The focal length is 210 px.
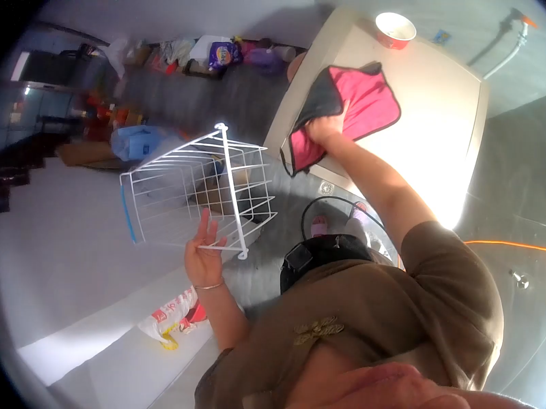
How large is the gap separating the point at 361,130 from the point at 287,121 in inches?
7.97

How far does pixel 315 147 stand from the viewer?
52.1cm

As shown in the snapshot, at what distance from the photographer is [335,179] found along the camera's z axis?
20.59 inches

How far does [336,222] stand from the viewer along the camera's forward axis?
1.36m

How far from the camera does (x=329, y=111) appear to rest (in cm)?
48.3

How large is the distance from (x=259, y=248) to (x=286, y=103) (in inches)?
46.53

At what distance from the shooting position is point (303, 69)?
514 mm

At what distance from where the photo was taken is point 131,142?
1051mm

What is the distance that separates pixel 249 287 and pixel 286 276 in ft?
4.40

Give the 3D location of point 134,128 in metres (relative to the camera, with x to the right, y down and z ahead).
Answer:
(-0.941, -0.510, 1.125)

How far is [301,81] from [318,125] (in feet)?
0.54

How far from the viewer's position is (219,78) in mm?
1507

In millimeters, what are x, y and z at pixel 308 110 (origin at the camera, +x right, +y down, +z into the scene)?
(90, -249, 510)

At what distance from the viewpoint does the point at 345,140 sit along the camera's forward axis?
1.414 ft

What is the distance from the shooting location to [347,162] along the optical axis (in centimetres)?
41.0

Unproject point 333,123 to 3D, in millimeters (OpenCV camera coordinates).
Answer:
(146, -201, 475)

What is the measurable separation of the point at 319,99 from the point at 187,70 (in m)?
1.78
